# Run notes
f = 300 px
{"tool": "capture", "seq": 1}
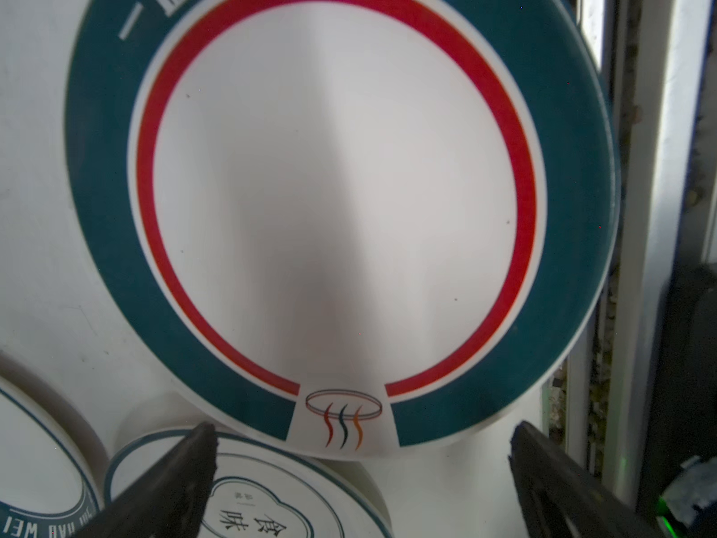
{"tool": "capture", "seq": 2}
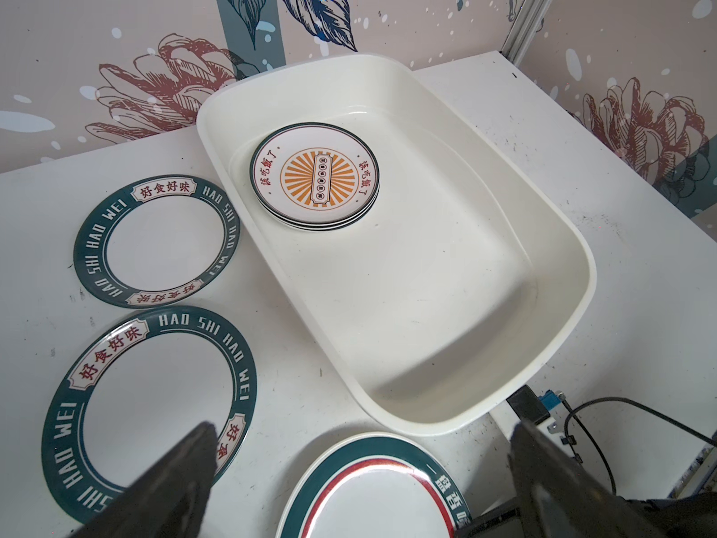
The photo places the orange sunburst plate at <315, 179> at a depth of 43.5 cm.
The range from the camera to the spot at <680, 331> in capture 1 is 10.6 cm.
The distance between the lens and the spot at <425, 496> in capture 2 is 29.8 cm.
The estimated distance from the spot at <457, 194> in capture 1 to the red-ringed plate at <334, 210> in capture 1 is 4.1 cm.
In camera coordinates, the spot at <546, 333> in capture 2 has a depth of 31.1 cm.
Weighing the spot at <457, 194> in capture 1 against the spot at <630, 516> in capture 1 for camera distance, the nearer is the spot at <630, 516> in capture 1.
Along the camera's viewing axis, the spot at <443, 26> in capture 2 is 60.1 cm out.
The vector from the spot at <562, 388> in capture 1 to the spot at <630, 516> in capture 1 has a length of 10.2 cm.
